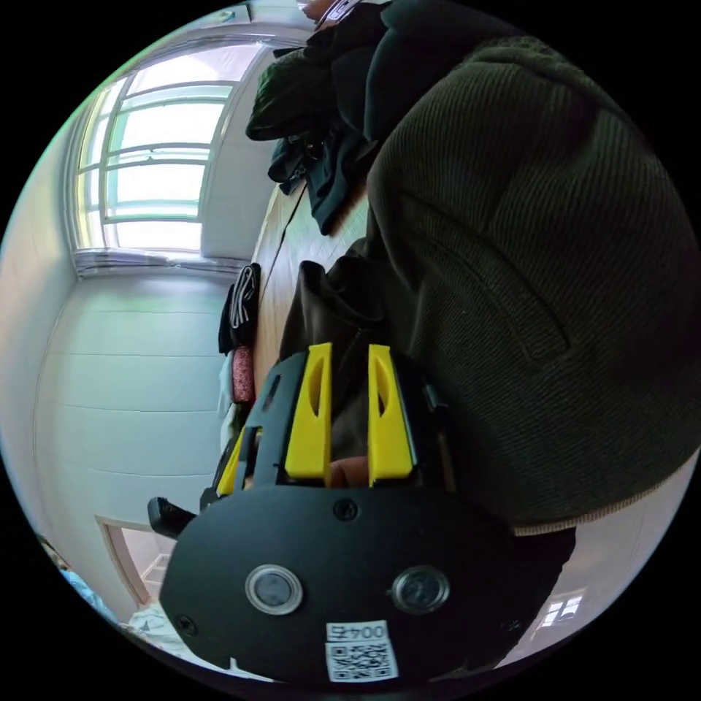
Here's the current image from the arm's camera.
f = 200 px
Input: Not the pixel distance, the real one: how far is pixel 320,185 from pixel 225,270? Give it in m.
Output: 2.82 meters.
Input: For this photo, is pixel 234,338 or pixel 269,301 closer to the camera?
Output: Pixel 269,301.
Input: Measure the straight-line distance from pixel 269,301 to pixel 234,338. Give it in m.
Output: 0.47 meters.
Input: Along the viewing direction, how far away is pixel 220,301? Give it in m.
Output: 2.43 meters.
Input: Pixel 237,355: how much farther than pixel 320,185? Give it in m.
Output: 0.86 meters.
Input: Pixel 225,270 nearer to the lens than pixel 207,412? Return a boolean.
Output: False
